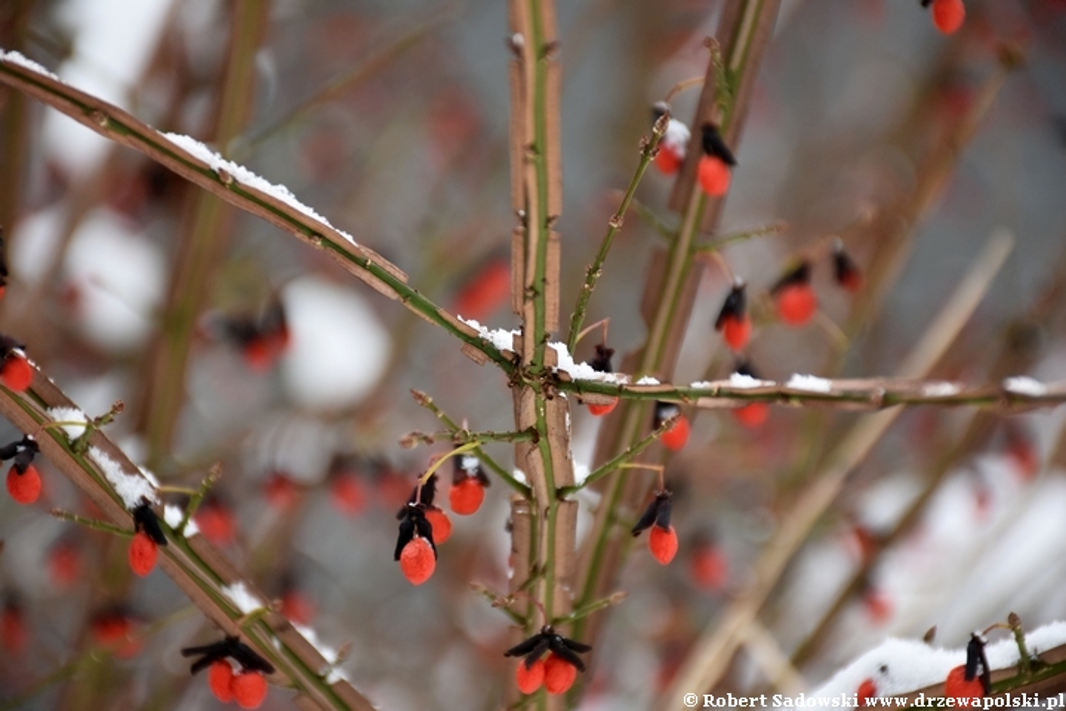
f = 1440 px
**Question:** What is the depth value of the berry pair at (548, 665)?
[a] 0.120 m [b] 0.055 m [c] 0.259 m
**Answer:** c

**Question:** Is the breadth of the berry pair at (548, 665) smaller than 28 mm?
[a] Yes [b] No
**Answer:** a

